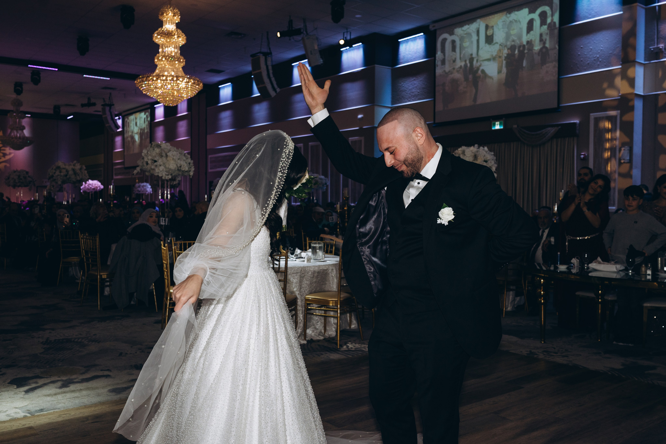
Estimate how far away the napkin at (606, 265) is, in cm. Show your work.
Edges: (593, 260), (622, 270)
True size ≈ 28.8 cm
Size in the image = √((622 − 593)² + (270 − 260)²) = 31 px
Focal length ≈ 650 px
Depth = focal length × true size ÷ size in the image = 650 × 28.8 ÷ 31 = 603.9 cm
